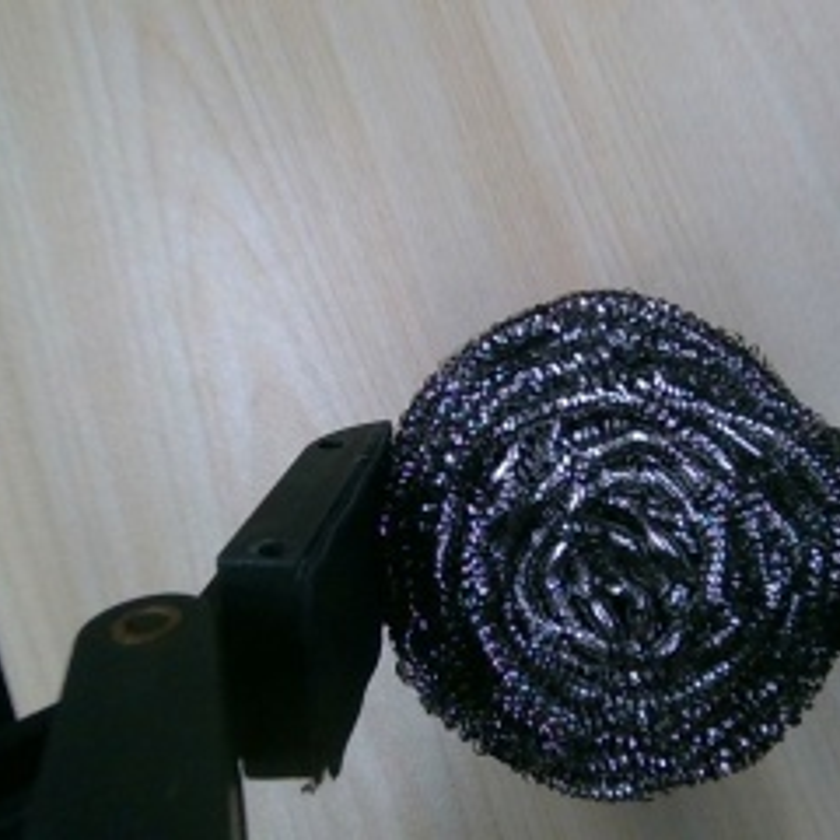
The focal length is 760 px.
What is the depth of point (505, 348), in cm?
8.3
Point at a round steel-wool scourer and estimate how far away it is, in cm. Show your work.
Position in the image: (617, 505)
Endpoints: (586, 797), (641, 299)
Apparent size = √((641 - 586)² + (797 - 299)²) = 501 px
Actual size ≈ 5.3 cm
Distance from the camera = focal length · actual size / apparent size = 760 · 5.3 / 501 = 8.0 cm
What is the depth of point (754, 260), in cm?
14.8
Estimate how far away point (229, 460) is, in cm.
15.3
